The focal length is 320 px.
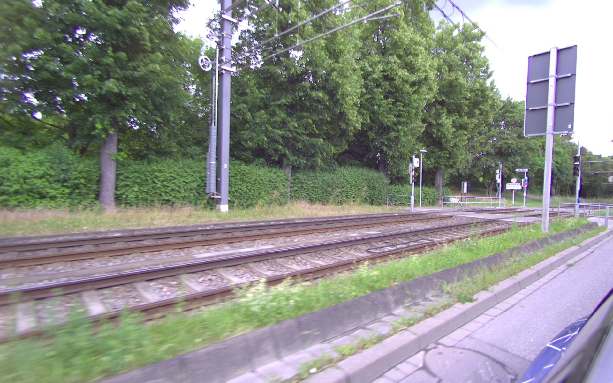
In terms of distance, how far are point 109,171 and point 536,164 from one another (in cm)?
5335

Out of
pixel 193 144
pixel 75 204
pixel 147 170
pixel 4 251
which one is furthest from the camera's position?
pixel 193 144

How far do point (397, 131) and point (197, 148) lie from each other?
11.8 metres

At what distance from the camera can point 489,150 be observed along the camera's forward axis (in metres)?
43.5

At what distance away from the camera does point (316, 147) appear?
16.8 meters

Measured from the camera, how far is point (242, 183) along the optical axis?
14425 mm

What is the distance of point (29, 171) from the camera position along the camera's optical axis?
9.81 metres

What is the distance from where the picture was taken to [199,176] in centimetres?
1326

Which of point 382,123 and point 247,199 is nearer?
point 247,199

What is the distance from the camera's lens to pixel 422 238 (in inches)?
386

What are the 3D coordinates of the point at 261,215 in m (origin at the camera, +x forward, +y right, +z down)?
(12.47, -1.62, 1.05)

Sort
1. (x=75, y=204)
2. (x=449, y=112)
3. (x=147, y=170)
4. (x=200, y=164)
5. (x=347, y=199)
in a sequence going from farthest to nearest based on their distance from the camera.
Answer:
1. (x=449, y=112)
2. (x=347, y=199)
3. (x=200, y=164)
4. (x=147, y=170)
5. (x=75, y=204)

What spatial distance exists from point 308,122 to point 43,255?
1200 centimetres

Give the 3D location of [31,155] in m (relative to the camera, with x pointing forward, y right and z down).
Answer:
(10.19, -8.71, -1.00)

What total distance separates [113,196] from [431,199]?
22482 mm

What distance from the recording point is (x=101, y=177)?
36.5 feet

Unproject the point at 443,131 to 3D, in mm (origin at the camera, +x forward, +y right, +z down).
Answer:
(24464, 10866, -4219)

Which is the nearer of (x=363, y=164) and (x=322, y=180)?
(x=322, y=180)

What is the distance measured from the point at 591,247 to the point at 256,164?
41.2ft

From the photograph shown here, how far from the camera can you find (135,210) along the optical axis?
1132 centimetres

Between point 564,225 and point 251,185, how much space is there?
11.7 m

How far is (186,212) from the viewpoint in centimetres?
1181

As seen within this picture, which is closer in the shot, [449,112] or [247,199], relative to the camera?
[247,199]
